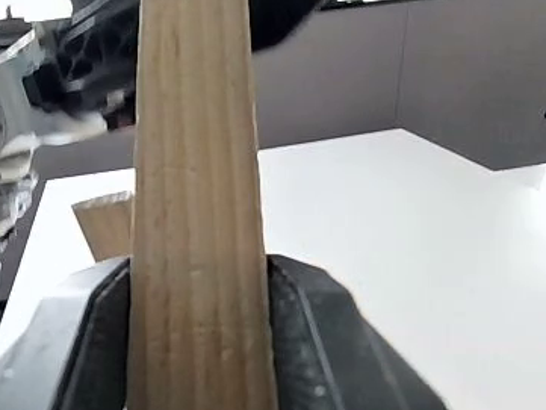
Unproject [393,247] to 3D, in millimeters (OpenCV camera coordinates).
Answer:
(153, 55, 608)

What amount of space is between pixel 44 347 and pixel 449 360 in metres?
0.432

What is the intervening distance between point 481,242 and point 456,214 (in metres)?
0.079

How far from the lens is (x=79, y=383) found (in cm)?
5.8

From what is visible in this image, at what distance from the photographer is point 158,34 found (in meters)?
0.119

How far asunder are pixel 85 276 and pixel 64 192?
805mm

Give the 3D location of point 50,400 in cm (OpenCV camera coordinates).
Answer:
(-2.8, 2.5, 5.4)

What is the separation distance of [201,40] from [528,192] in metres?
0.724

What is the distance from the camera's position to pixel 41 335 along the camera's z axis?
0.207ft

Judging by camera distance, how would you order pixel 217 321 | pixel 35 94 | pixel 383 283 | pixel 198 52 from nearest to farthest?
pixel 217 321 < pixel 198 52 < pixel 35 94 < pixel 383 283

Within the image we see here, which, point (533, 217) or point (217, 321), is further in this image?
point (533, 217)

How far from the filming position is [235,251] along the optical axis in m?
0.097

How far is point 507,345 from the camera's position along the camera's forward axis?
1.464ft

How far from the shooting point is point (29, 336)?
63 mm

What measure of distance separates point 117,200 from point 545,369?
0.393m

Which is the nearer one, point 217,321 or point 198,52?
point 217,321

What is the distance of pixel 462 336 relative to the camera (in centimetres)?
45.8

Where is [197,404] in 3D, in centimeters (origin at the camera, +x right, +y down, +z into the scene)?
(-1.4, 3.8, 8.3)

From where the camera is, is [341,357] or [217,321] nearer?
[341,357]

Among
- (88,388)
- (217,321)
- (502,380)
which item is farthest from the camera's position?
(502,380)

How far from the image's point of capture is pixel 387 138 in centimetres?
99.1

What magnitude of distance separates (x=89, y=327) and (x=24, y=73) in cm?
23.2

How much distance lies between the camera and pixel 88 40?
21.3 centimetres
